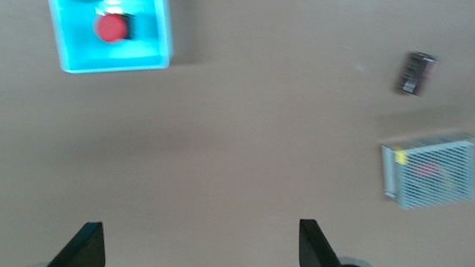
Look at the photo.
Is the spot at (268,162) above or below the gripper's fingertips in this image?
Above

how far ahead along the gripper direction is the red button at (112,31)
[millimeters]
277 millimeters

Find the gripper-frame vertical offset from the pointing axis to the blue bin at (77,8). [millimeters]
173 millimeters up

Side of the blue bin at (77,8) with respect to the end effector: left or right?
Left

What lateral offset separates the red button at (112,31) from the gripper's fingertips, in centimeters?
13.5 centimeters left

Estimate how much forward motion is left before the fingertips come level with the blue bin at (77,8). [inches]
13.1 inches

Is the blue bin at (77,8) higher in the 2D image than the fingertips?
Yes

